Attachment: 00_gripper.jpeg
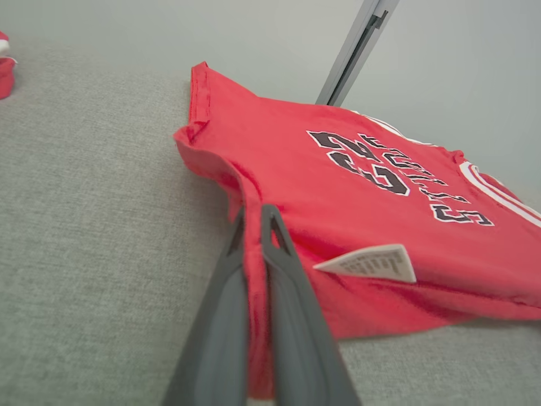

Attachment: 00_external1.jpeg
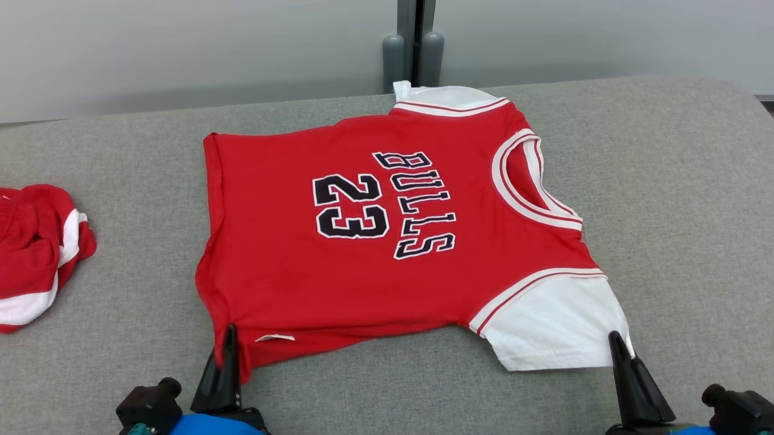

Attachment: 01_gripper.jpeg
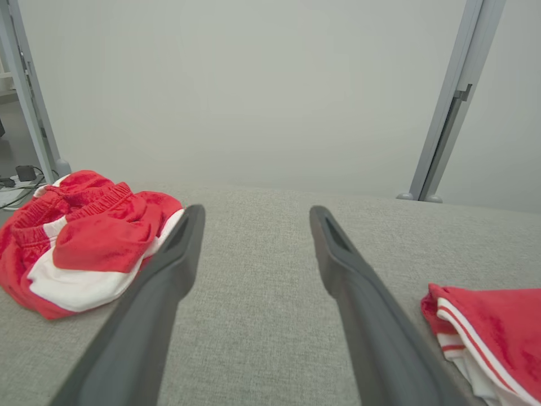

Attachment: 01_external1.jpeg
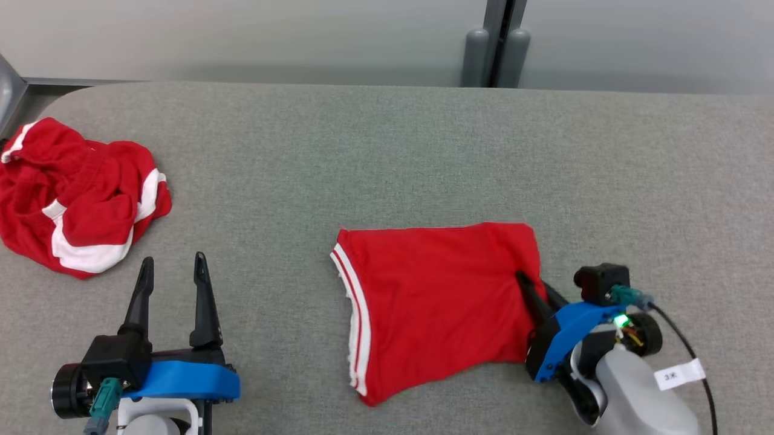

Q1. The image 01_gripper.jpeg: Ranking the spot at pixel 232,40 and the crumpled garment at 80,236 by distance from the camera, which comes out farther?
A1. the spot at pixel 232,40

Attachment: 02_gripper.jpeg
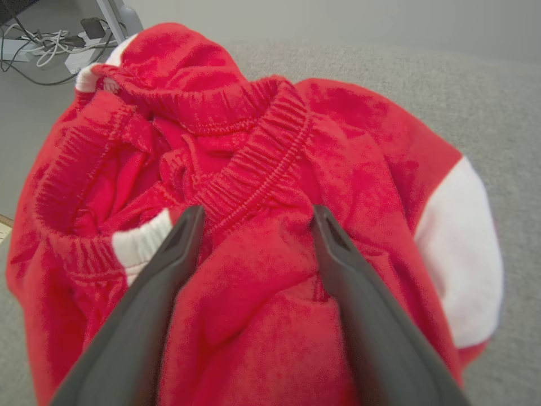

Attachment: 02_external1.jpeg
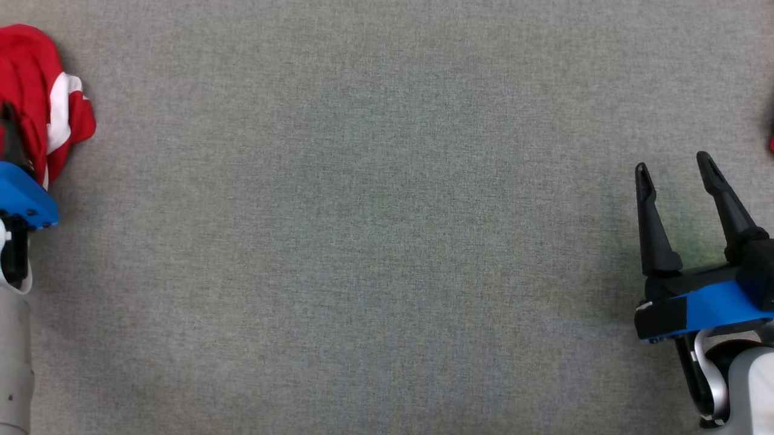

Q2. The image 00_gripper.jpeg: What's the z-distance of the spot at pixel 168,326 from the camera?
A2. 12.3 cm

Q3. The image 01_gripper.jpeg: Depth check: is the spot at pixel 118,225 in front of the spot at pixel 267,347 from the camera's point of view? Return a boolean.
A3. false

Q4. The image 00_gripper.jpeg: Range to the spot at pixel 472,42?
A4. 59.0 cm

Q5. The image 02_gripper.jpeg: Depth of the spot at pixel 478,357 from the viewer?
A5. 9.1 cm

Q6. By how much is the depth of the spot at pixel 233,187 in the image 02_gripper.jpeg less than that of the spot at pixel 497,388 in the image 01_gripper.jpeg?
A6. 5.4 cm

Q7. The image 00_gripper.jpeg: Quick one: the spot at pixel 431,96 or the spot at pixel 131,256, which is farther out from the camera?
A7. the spot at pixel 431,96

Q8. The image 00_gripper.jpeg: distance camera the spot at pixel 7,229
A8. 12.6 cm

